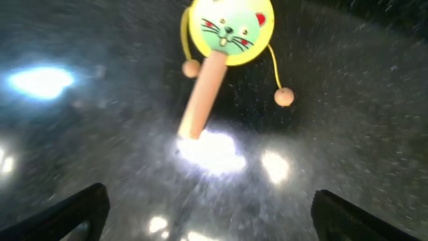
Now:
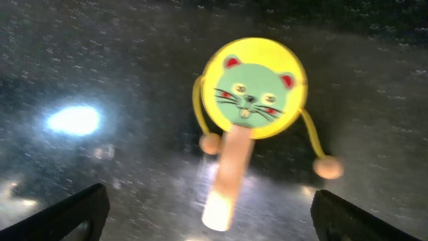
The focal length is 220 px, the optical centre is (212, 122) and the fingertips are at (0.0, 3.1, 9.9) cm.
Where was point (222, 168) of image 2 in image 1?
[199, 87]
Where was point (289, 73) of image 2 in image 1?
[263, 12]
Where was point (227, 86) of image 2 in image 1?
[211, 17]
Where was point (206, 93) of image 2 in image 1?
[193, 22]
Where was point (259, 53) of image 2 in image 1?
out of view
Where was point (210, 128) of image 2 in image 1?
[192, 54]
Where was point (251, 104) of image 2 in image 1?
[230, 35]
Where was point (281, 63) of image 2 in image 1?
[258, 3]
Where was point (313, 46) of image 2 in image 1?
out of view
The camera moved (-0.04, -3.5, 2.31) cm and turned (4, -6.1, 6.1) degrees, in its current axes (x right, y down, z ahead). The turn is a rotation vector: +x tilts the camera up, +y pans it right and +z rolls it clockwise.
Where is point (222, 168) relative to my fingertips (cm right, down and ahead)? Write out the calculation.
Match in image 1: (199, 87)
Lens distortion: small
Without the rotation = (199, 87) rotated by (-4, 6.1, -6.1) degrees = (220, 103)
Shift in y = 103 - 168 = -65 px
Pixels from centre = 103 - 122 = -19 px
Depth = (focal length * move down - pixels from centre * move ahead) / shift = (220 * (-3.5) - (-19) * 2.31) / (-65) = (-770 - (-43.89)) / (-65) = -726.11 / (-65) = 11.2 cm
Right of the camera = (x - centre x) * depth / focal length = (222 - 212) * 11.2 / 220 = 0.5 cm
Down from the camera = (y - centre y) * depth / focal length = (168 - 122) * 11.2 / 220 = 2.3 cm
From the fingertips = (right, down, depth) - fingertips = (0.5, 2.3, 11.2) - (0.0, 3.1, 9.9) = (0.5, -0.8, 1.3) cm
Between the fingers? maybe
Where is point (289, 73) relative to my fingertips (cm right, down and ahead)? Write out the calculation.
Match in image 1: (263, 12)
Lens distortion: small
Without the rotation = (263, 12) rotated by (-4, 6.1, -6.1) degrees = (275, 22)
Shift in y = 22 - 73 = -51 px
Pixels from centre = 22 - 122 = -100 px
Depth = (focal length * move down - pixels from centre * move ahead) / shift = (220 * (-3.5) - (-100) * 2.31) / (-51) = (-770 - (-231)) / (-51) = -539 / (-51) = 10.6 cm
Right of the camera = (x - centre x) * depth / focal length = (289 - 212) * 10.6 / 220 = 3.7 cm
Down from the camera = (y - centre y) * depth / focal length = (73 - 122) * 10.6 / 220 = -2.4 cm
From the fingertips = (right, down, depth) - fingertips = (3.7, -2.4, 10.6) - (0.0, 3.1, 9.9) = (3.7, -5.5, 0.7) cm
Between the fingers? no
